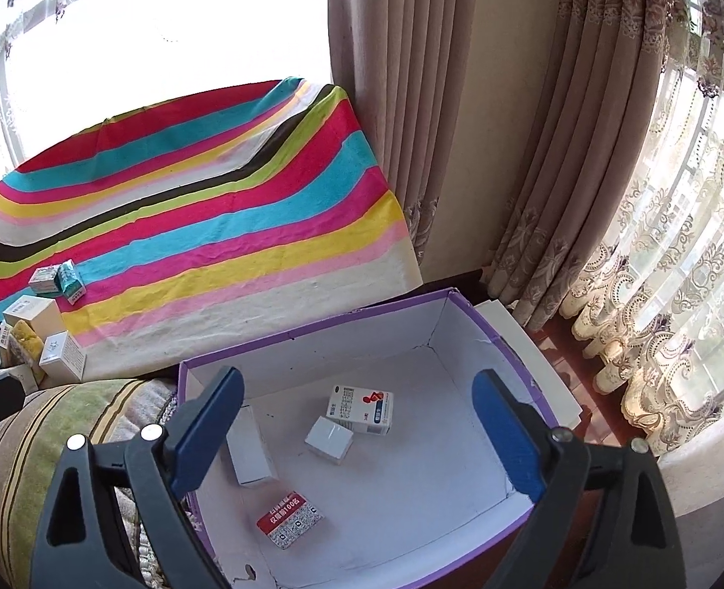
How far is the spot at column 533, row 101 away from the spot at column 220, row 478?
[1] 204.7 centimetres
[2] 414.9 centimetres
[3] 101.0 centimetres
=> [3]
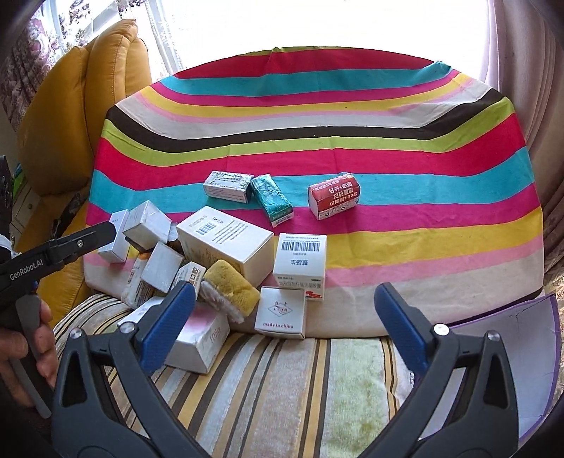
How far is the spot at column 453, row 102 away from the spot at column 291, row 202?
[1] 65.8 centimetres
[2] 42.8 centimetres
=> [2]
